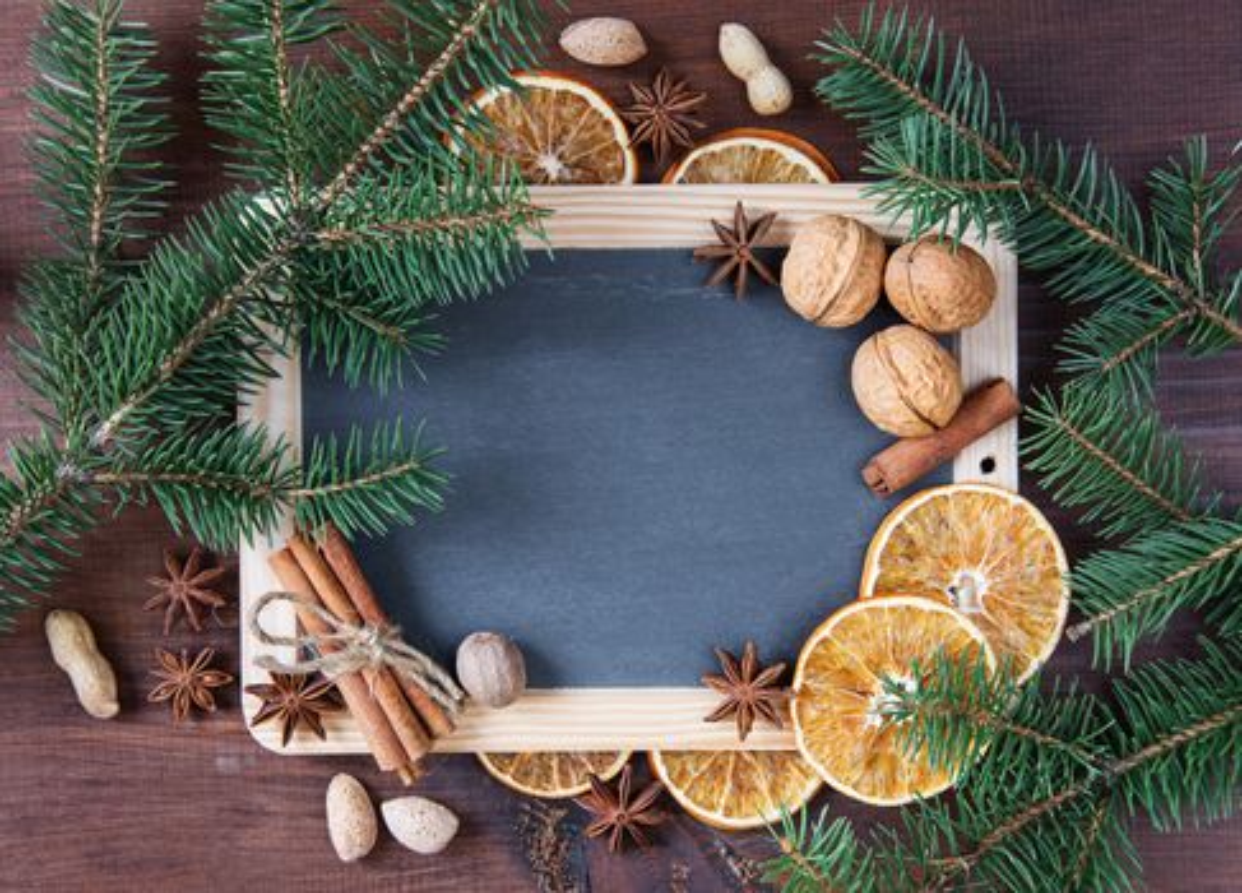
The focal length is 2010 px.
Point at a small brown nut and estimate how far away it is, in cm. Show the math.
Pixel: (906, 381)
Edge pixels: (865, 340), (947, 422)
Size in pixels = √((947 - 865)² + (422 - 340)²) = 116 px
Real size ≈ 3.8 cm
Depth = focal length × real size / size in pixels = 2010 × 3.8 / 116 = 65.8 cm
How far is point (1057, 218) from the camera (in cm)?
65.1
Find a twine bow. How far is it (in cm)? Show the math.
Pixel: (350, 651)
Edge pixels: (251, 621), (462, 692)
Size in pixels = √((462 - 251)² + (692 - 621)²) = 223 px
Real size ≈ 7.5 cm
Depth = focal length × real size / size in pixels = 2010 × 7.5 / 223 = 67.6 cm
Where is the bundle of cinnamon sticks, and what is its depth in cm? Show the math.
Pixel: (365, 690)
Edge pixels: (299, 534), (419, 771)
Size in pixels = √((419 - 299)² + (771 - 534)²) = 266 px
Real size ≈ 9.0 cm
Depth = focal length × real size / size in pixels = 2010 × 9.0 / 266 = 68.0 cm
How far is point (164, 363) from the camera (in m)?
0.624
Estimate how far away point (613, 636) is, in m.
0.691
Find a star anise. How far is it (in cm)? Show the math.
Pixel: (748, 690)
Edge pixels: (723, 649), (779, 728)
Size in pixels = √((779 - 723)² + (728 - 649)²) = 97 px
Real size ≈ 3.3 cm
Depth = focal length × real size / size in pixels = 2010 × 3.3 / 97 = 68.4 cm
